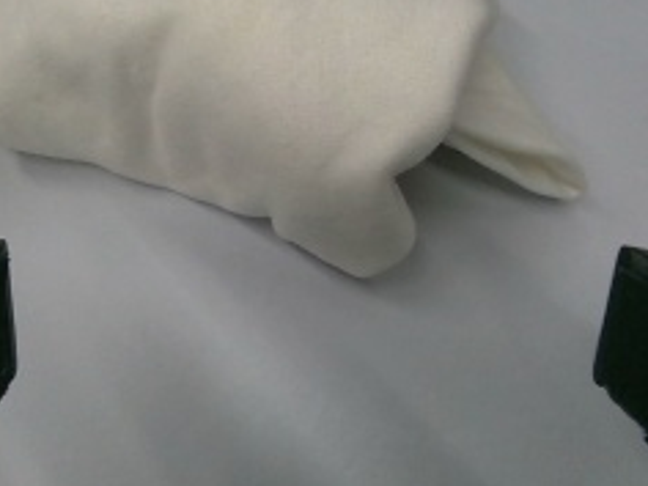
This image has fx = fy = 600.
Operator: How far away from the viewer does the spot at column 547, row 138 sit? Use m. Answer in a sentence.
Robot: The spot at column 547, row 138 appears at a camera distance of 0.163 m.
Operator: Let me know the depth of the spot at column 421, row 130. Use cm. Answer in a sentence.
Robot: Seen from the camera, the spot at column 421, row 130 lies at a depth of 12.0 cm.
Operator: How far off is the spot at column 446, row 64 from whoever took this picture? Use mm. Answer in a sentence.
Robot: The depth of the spot at column 446, row 64 is 119 mm.
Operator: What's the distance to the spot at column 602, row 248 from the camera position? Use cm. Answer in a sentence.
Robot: The spot at column 602, row 248 sits 16.4 cm from the camera.
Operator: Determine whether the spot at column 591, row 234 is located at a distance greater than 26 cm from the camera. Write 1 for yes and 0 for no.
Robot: 0
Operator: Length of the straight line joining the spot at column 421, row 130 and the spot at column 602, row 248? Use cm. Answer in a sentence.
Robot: The spot at column 421, row 130 and the spot at column 602, row 248 sit about 7.2 cm from each other.
